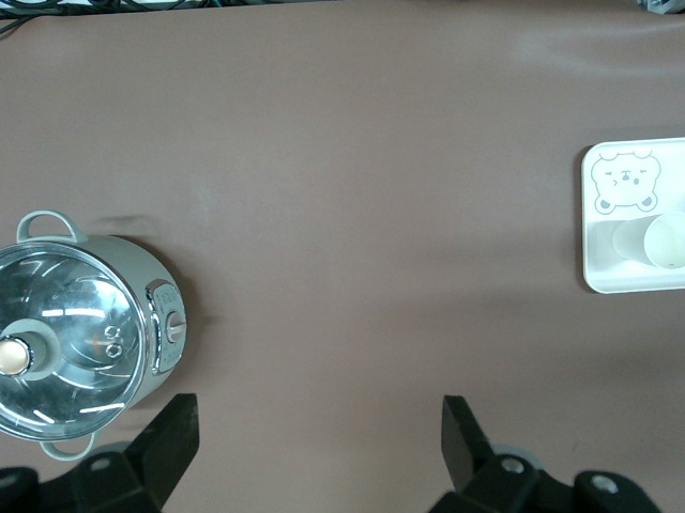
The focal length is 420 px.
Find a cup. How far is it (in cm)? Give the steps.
Position in the image: (653, 241)
Edges: (648, 217), (648, 264)
Size in the image = 264 - 217 = 47 px
Physical size ≈ 6.4 cm
Depth = focal length · physical size / size in the image = 420 · 6.4 / 47 = 57.2 cm
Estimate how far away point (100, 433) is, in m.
0.634
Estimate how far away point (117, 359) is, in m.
0.517
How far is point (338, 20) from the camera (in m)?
0.593
